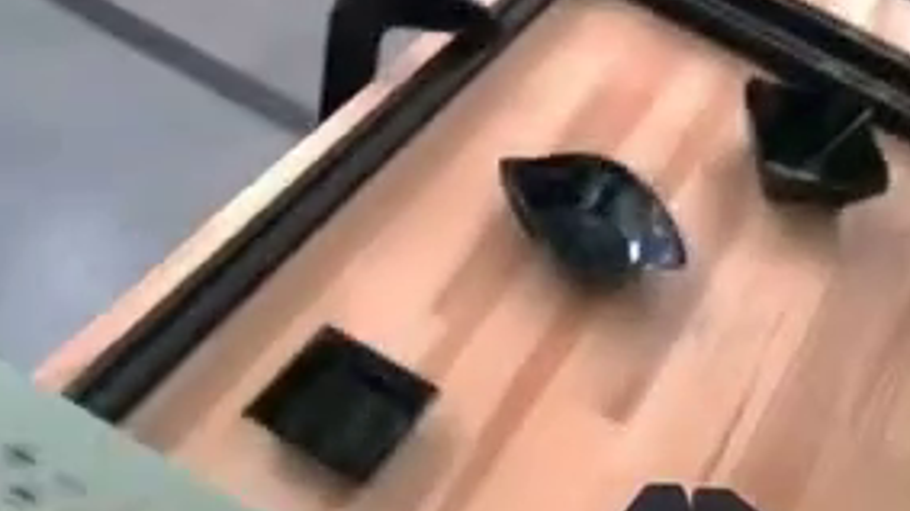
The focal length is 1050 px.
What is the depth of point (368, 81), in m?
0.63
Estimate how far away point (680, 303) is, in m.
0.56
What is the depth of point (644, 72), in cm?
67.9
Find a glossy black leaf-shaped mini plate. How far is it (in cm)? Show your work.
Pixel: (590, 210)
Edges: (519, 220), (670, 220)
Size in the image = 670 - 519 = 151 px
Real size ≈ 8.2 cm
Depth = focal length · real size / size in the image = 1050 · 8.2 / 151 = 57.0 cm
